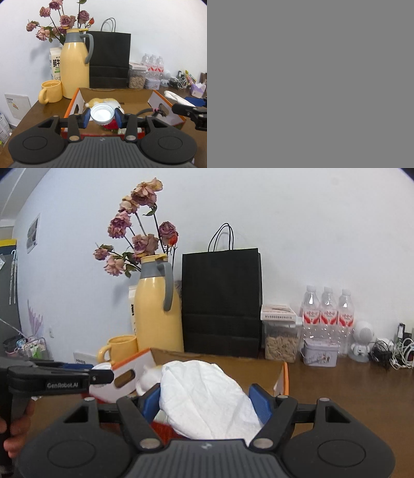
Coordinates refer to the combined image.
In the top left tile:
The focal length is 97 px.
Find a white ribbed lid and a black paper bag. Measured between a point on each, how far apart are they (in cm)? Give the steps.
White ribbed lid: pixel (102, 112), depth: about 14.7 cm
Black paper bag: pixel (108, 59), depth: about 52.1 cm
Difference in the image plane: about 19.1 cm
Depth difference = 52.1 - 14.7 = 37.4 cm
Distance = sqrt(difference in the image plane^2 + depth difference^2) = sqrt(19.1^2 + 37.4^2) = 42.0 cm
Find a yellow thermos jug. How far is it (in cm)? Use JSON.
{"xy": [75, 67], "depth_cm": 37.7}
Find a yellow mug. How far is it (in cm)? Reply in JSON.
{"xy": [51, 90], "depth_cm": 36.1}
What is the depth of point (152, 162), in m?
0.035
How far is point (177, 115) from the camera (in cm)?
22.4
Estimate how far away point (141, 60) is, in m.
0.641
